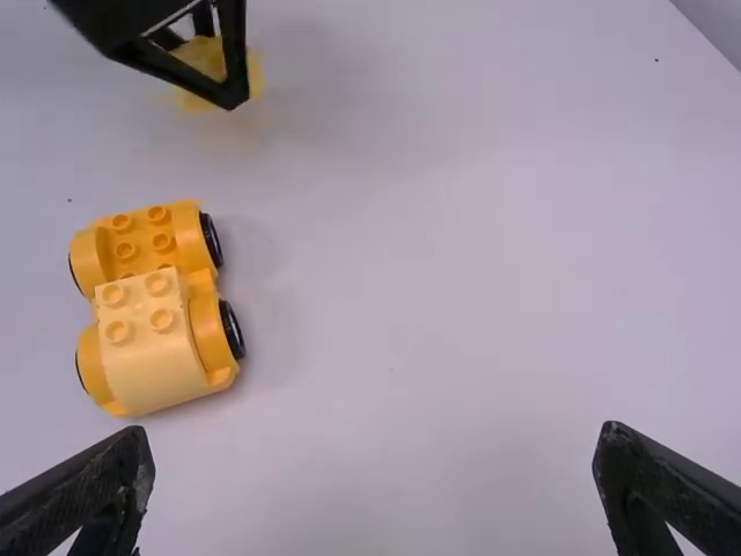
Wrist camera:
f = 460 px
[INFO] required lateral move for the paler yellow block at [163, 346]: left
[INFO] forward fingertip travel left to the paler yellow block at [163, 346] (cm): 7.1
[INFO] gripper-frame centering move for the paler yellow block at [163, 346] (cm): left: 7.9, down: 2.2
